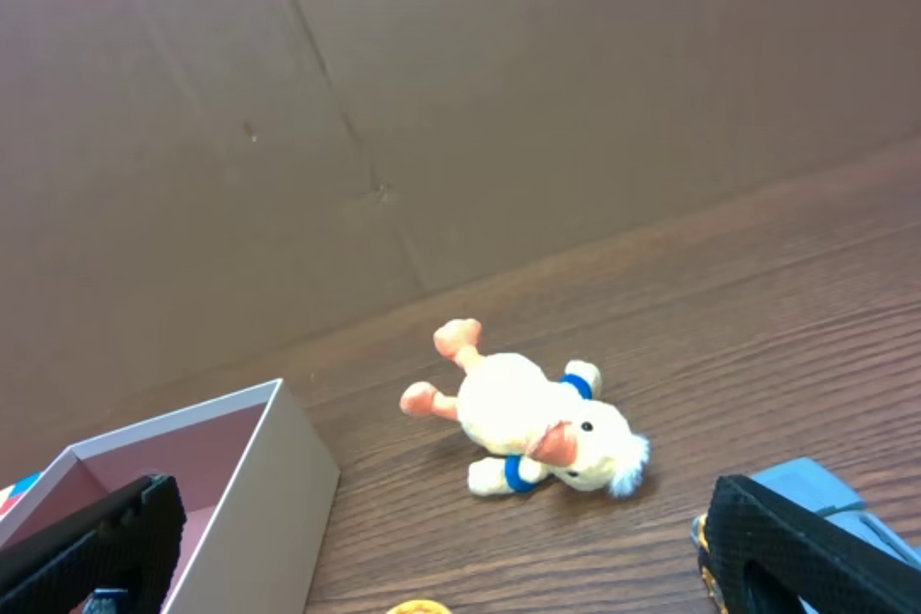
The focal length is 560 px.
How far should the hand move laterally to line up with the plush duck near (561,435)? Answer in m.
0.066 meters right

Moving forward 0.12 meters along where it's aimed, does the hand stay short of the plush duck near (561,435)?
Yes

